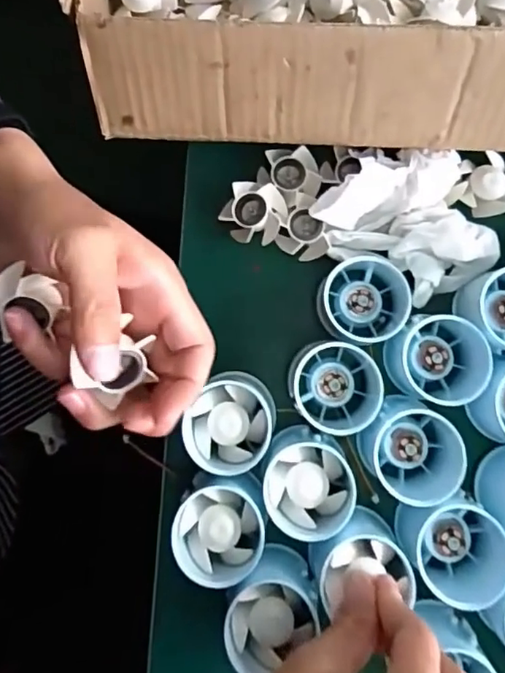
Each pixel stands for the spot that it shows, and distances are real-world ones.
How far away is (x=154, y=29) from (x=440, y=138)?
0.183 meters

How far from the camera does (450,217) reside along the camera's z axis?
1.139ft

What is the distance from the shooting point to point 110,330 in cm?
25.8

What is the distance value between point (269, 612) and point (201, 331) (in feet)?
0.547

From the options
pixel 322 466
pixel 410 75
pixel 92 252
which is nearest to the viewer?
pixel 92 252

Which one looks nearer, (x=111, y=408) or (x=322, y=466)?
(x=111, y=408)

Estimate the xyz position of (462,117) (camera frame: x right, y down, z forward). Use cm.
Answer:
(12.5, -13.5, 30.6)

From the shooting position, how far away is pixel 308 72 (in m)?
0.284

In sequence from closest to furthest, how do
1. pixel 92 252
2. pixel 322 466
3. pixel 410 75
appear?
1. pixel 92 252
2. pixel 410 75
3. pixel 322 466

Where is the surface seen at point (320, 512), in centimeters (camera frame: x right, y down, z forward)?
(4.0, 9.4, 36.2)

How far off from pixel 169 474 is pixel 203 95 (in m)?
0.240

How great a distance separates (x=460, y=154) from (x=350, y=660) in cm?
29.6

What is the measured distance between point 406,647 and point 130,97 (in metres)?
0.310

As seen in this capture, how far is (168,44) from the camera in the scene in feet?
0.903

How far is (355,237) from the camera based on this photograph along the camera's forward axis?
366mm

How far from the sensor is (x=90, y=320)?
0.251 meters

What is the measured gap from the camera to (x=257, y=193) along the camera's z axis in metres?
0.363

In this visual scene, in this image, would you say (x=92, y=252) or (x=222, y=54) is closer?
(x=92, y=252)

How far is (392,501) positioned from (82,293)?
0.245 metres

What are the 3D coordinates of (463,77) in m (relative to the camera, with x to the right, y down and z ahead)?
(0.116, -0.146, 0.278)

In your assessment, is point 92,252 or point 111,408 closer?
point 92,252

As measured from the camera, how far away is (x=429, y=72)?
0.273m

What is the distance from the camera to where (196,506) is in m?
0.354
